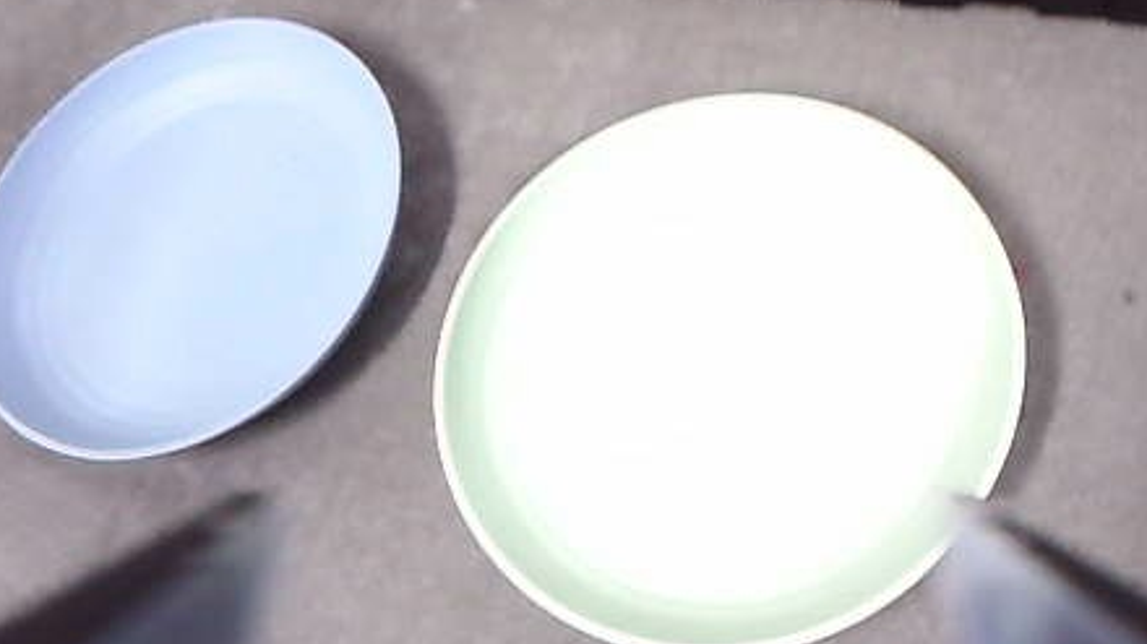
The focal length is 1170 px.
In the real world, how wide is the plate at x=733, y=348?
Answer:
0.199 m.
